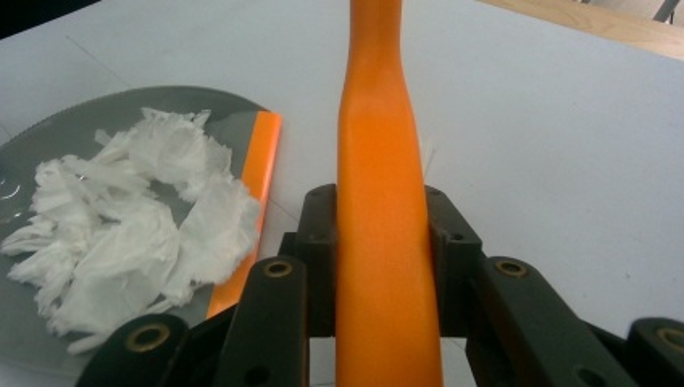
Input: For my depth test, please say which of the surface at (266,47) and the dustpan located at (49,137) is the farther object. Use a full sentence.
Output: Between the surface at (266,47) and the dustpan located at (49,137), the greater distance from the camera belongs to the surface at (266,47).
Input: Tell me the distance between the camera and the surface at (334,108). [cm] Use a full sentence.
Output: The surface at (334,108) has a depth from the camera of 26.6cm.
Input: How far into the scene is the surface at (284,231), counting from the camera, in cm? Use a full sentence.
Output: From where the picture was taken, the surface at (284,231) is about 20.3cm away.
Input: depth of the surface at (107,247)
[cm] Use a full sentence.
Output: The camera sees the surface at (107,247) at a depth of 18.0cm.
